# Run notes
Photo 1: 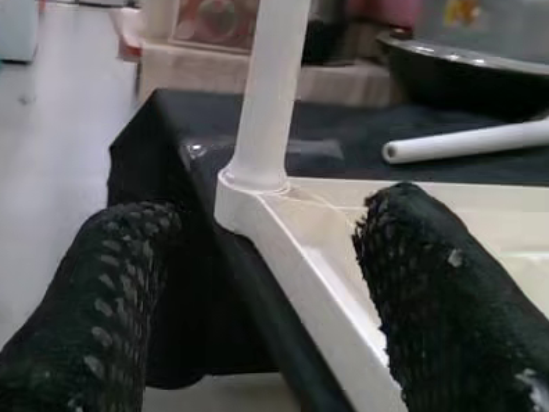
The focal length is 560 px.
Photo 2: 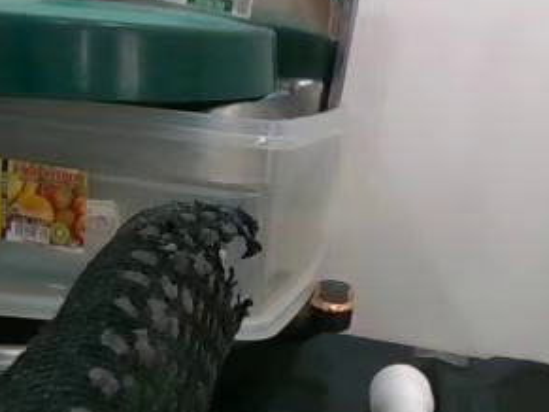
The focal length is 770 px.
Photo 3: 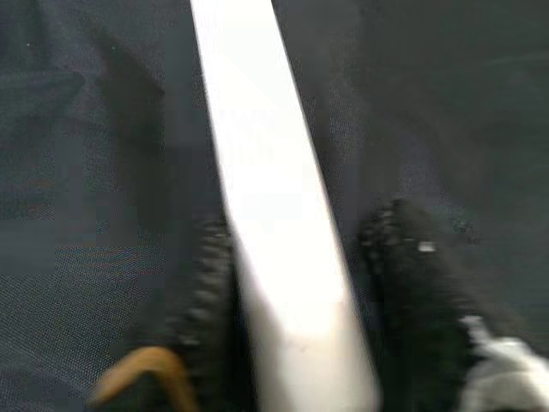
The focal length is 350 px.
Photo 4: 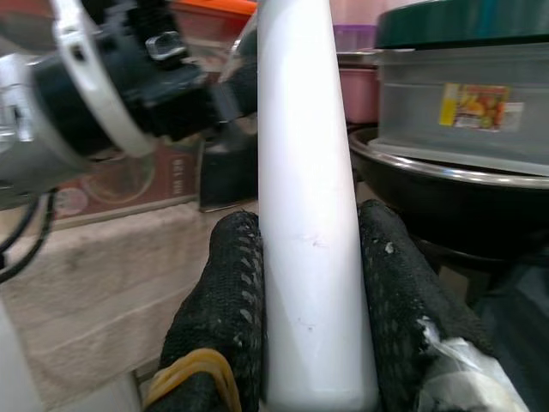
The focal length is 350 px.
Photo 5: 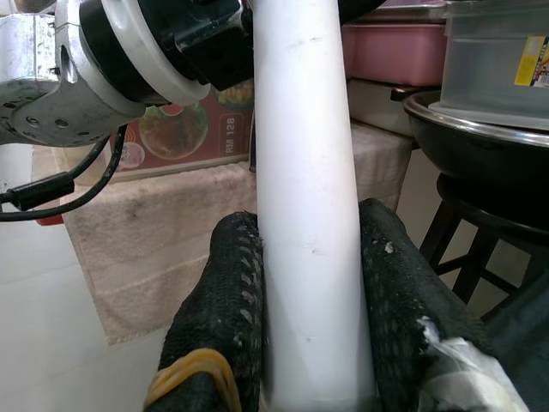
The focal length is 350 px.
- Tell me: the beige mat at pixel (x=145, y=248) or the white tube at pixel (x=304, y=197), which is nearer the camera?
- The white tube.
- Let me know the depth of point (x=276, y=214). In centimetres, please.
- It's roughly 8.2 cm from the lens.
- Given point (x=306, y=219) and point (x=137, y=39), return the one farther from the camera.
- That's point (x=137, y=39).
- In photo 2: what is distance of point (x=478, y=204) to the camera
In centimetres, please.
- Close to 73.0 cm.
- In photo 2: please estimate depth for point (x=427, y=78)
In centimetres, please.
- Depth: 71.5 cm.
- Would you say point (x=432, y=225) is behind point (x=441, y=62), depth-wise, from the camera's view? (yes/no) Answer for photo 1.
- no
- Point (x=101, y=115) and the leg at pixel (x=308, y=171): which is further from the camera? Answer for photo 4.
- Point (x=101, y=115) is deeper.
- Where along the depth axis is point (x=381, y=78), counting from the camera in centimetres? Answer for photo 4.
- It's 55.2 cm away.
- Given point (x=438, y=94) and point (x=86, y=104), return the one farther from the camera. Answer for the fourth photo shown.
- Farther: point (x=438, y=94)
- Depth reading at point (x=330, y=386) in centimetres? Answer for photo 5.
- 6.8 cm from the camera.
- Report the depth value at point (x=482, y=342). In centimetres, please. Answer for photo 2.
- The depth is 75.3 cm.
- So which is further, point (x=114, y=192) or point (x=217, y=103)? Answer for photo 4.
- Point (x=114, y=192).
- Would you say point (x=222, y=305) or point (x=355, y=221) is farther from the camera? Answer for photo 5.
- Point (x=355, y=221) is more distant.
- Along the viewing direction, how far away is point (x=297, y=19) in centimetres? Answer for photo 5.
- 8.6 cm from the camera.
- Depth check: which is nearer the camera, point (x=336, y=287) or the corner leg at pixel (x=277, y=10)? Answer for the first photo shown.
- Point (x=336, y=287).
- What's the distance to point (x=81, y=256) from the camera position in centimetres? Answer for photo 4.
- Approximately 40.6 cm.
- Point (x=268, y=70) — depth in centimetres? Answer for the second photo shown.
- Close to 56.8 cm.
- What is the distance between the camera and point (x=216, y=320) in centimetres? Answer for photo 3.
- 6.7 cm or so.
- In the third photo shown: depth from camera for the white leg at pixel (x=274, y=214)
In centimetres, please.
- It's about 8.8 cm away.
